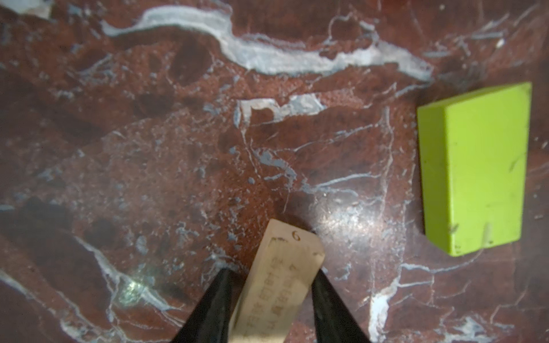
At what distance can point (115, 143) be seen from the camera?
0.080 m

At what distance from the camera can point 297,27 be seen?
0.238ft

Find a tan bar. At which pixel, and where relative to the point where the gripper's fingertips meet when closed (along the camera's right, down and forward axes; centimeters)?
(285, 252), offset (0.6, -2.0, -1.6)

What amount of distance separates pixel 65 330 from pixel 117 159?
3.81 inches

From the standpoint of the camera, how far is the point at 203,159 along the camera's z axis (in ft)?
0.273

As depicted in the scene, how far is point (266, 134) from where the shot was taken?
8.2cm

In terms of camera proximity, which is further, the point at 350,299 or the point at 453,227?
the point at 350,299

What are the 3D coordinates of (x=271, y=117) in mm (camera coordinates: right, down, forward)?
(-1, -21, 80)

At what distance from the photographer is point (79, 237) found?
9.0cm

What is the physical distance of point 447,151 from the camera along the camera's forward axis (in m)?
0.072

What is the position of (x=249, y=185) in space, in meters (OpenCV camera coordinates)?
(-0.011, 0.006, 0.087)

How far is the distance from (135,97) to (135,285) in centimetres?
8.5

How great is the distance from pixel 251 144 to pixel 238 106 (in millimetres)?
15

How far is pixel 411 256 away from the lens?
0.099 metres

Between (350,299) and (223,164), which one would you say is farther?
(350,299)

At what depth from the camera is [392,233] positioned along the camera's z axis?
0.095 m

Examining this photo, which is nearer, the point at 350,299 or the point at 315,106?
the point at 315,106

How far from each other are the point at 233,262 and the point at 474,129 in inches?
4.41
